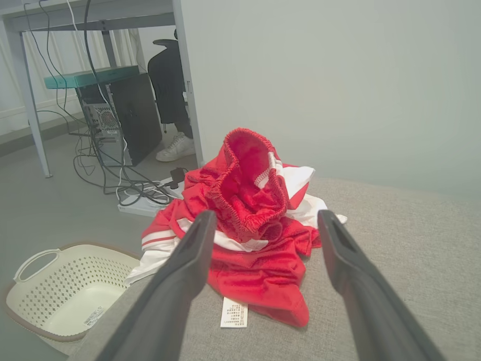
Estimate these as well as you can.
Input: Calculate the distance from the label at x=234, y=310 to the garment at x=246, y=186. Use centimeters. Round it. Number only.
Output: 14
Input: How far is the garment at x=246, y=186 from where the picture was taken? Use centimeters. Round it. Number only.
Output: 31
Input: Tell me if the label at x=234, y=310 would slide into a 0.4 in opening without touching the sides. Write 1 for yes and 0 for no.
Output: 0
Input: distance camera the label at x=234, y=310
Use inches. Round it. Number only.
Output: 10
